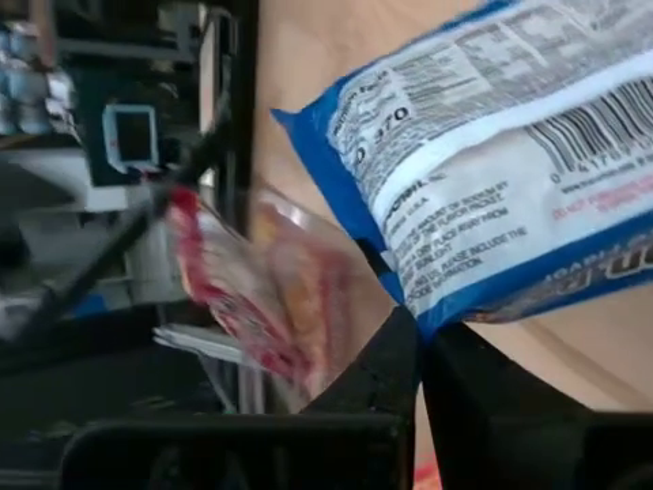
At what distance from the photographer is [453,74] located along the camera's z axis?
115 mm

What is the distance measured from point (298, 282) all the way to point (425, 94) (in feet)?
0.72

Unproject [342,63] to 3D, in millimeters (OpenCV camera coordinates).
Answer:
(12, -127, 307)

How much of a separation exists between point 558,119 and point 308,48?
0.28m

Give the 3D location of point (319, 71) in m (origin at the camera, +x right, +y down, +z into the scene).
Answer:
(-0.005, -0.132, 0.336)

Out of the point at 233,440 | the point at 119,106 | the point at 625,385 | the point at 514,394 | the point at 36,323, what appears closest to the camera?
the point at 233,440

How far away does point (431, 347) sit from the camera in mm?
83

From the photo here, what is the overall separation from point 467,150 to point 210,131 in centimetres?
40.1

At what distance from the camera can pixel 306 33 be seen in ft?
1.13

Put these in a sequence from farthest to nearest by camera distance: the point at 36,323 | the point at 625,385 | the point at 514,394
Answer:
1. the point at 36,323
2. the point at 625,385
3. the point at 514,394

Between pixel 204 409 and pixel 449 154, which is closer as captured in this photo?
pixel 449 154

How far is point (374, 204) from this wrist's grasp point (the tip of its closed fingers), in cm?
3.1

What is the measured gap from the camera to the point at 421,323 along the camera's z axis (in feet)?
0.30

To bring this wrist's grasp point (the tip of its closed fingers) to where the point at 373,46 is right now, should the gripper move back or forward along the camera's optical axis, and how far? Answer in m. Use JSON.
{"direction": "forward", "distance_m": 0.166}

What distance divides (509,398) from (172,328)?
50.6 centimetres

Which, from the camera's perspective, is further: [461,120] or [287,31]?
[287,31]

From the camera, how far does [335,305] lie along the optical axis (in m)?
0.32

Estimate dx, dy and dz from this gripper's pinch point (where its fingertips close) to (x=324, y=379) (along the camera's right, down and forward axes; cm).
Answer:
(-2.2, 8.2, 22.6)

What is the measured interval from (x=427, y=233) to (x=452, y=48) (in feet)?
0.19

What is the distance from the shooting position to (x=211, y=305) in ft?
0.93

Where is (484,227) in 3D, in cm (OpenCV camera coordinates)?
(3.5, -0.4, 9.3)

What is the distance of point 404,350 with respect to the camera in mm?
77

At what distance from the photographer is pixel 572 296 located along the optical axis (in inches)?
3.70

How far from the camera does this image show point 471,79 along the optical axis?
0.368 feet

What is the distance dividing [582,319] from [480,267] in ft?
0.39

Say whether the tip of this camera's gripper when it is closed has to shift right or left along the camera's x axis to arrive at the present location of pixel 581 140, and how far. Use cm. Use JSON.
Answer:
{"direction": "right", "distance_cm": 3.7}

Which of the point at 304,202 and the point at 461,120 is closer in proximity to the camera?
the point at 461,120
